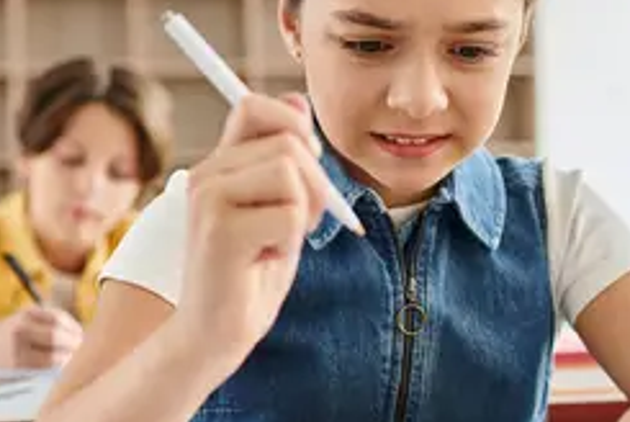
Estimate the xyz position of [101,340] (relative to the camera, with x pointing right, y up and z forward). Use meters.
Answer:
(-0.16, -0.10, 1.07)

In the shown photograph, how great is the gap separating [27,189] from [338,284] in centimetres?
173

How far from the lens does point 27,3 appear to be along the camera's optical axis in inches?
230

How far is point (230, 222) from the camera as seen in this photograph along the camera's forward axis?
0.79 metres

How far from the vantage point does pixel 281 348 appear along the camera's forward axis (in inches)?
46.0

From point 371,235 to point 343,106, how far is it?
0.15 meters

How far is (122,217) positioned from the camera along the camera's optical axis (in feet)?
9.03

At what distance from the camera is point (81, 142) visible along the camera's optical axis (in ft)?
8.71

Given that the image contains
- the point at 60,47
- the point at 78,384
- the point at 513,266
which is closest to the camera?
the point at 78,384

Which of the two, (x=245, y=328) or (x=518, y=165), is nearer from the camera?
(x=245, y=328)

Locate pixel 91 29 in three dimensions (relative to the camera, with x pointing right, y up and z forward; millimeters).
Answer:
(-933, 756, 5912)

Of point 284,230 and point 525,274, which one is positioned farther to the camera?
point 525,274

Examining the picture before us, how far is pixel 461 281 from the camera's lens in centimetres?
120

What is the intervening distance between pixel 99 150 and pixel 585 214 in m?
1.56

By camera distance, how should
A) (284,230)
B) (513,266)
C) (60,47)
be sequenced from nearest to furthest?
1. (284,230)
2. (513,266)
3. (60,47)

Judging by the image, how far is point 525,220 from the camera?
1.24 m

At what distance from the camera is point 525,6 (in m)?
1.13

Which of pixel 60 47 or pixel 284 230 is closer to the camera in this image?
pixel 284 230

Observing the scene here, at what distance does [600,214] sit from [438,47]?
0.27m

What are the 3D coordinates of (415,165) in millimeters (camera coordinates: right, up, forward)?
(77, 35, 1115)

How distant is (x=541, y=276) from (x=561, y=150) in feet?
16.7

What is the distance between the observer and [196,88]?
596 centimetres

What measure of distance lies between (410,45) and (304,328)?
0.26 m
